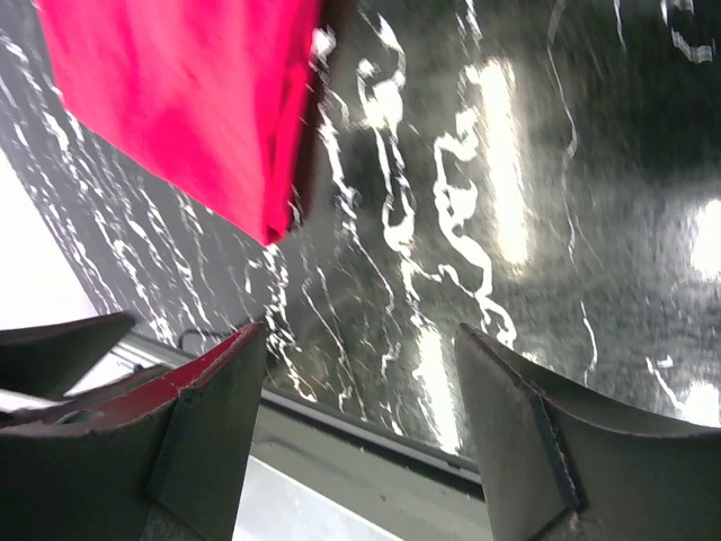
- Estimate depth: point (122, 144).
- 32.5 cm
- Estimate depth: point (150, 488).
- 6.9 cm
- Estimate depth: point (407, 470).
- 38.1 cm
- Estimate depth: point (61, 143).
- 49.0 cm
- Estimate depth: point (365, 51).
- 21.4 cm
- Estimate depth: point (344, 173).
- 26.0 cm
